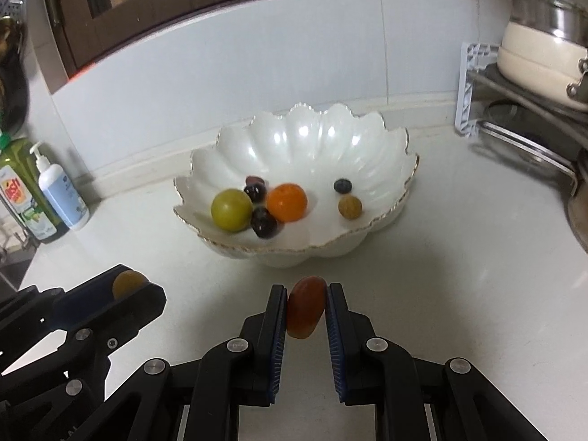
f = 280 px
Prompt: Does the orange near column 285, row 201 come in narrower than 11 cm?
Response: yes

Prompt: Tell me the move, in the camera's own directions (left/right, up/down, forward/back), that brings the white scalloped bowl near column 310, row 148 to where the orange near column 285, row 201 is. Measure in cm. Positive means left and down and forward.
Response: 2.9, 8.7, -10.9

